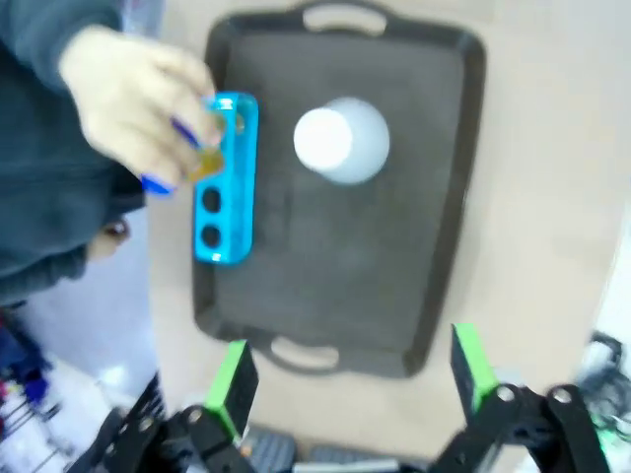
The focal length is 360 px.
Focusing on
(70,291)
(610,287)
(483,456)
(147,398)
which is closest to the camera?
(483,456)

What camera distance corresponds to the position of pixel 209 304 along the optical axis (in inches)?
17.17

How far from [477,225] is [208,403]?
33.2 cm

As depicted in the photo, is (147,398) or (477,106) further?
(147,398)

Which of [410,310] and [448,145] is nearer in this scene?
[448,145]

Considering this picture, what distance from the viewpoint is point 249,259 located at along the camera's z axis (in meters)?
0.415

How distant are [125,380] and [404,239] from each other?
210.2 centimetres

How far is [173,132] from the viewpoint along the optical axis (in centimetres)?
20.8

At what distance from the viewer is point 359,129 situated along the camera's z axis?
0.871 ft

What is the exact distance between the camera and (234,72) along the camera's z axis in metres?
0.359

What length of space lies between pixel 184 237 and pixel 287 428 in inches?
12.36

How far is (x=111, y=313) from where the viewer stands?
67.10 inches

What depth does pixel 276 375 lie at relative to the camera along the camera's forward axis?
46.1 centimetres

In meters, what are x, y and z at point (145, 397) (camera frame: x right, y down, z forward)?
(-0.778, 0.699, 1.374)

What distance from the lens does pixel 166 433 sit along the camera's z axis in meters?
0.092

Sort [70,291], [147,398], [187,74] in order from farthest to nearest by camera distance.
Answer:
[70,291], [147,398], [187,74]

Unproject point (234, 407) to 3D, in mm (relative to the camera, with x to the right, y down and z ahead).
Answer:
(-29, 57, 112)

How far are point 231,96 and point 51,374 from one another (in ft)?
9.442

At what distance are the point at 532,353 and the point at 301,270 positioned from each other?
309 mm

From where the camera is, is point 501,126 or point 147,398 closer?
point 501,126

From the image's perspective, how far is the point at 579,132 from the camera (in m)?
0.302

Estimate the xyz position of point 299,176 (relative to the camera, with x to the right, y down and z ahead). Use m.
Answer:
(-0.021, -0.069, 0.376)

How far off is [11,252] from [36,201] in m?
0.078
